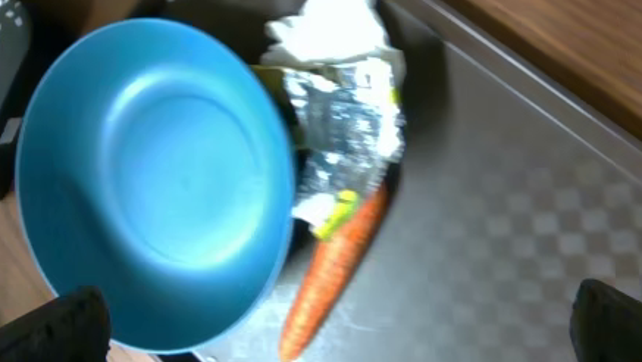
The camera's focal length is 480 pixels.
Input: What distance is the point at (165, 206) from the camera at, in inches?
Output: 13.3
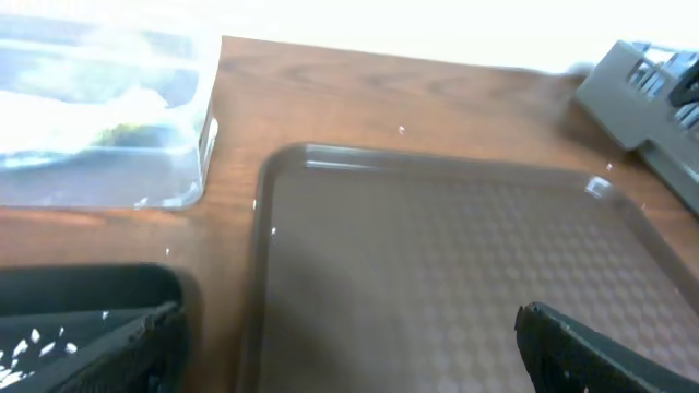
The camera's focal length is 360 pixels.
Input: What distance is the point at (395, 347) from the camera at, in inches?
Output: 9.6
